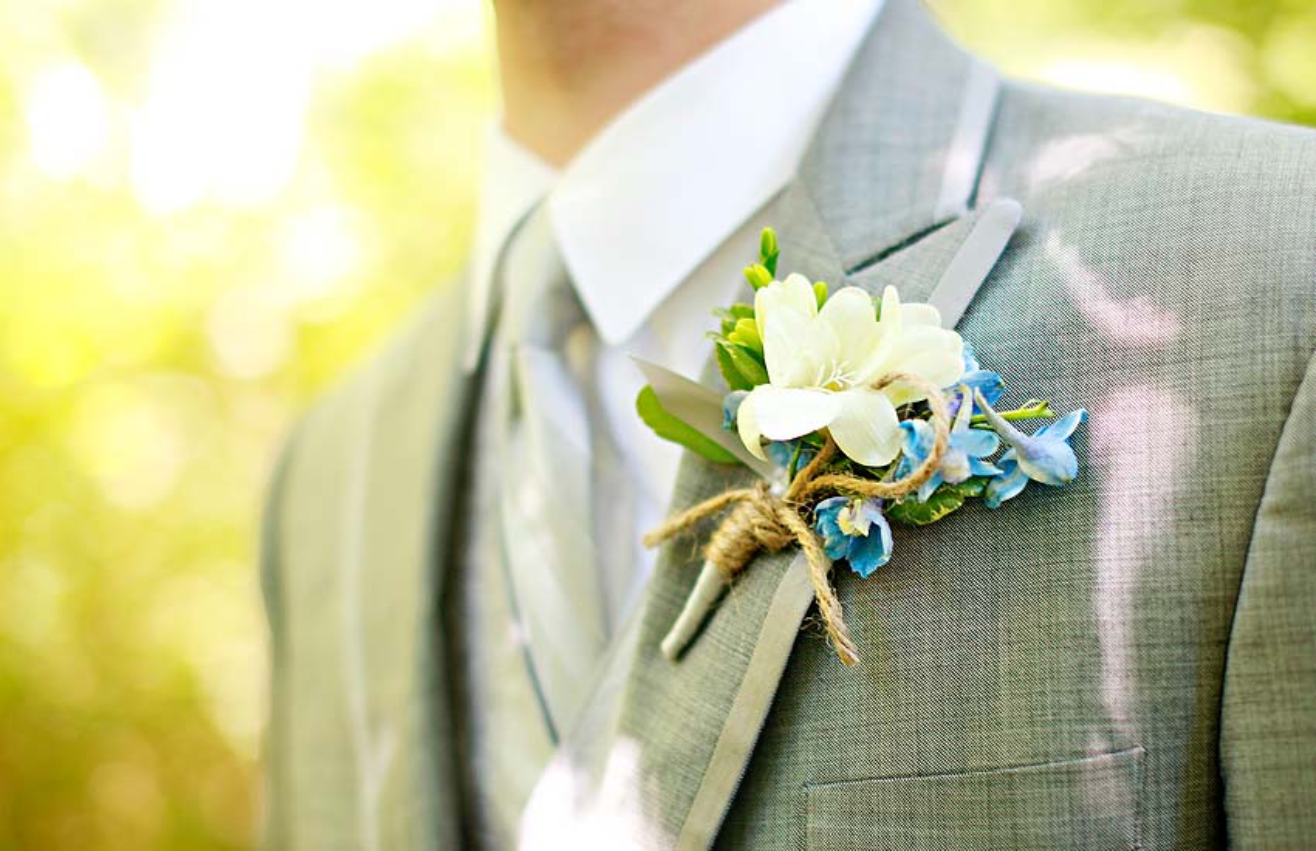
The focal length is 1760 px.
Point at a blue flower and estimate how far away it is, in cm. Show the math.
Location: (1033, 455)
Edges: (983, 492), (1086, 418)
Size in the image = √((1086 − 983)² + (492 − 418)²) = 127 px
Actual size ≈ 3.0 cm
Depth = focal length × actual size ÷ size in the image = 1760 × 3.0 ÷ 127 = 41.6 cm
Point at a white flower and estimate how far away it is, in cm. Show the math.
Location: (843, 367)
Edges: (745, 398), (963, 344)
Size in the image = √((963 − 745)² + (398 − 344)²) = 225 px
Actual size ≈ 5.6 cm
Depth = focal length × actual size ÷ size in the image = 1760 × 5.6 ÷ 225 = 43.8 cm
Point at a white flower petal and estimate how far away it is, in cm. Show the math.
Location: (787, 328)
Edges: (785, 280), (788, 384)
Size in the image = √((788 − 785)² + (384 − 280)²) = 104 px
Actual size ≈ 2.6 cm
Depth = focal length × actual size ÷ size in the image = 1760 × 2.6 ÷ 104 = 44.0 cm
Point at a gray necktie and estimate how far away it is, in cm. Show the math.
Location: (547, 472)
Edges: (533, 212), (561, 727)
Size in the image = √((561 − 533)² + (727 − 212)²) = 516 px
Actual size ≈ 17.3 cm
Depth = focal length × actual size ÷ size in the image = 1760 × 17.3 ÷ 516 = 59.0 cm
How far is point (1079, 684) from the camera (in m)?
0.426
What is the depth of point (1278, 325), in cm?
42.5
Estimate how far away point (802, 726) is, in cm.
45.0
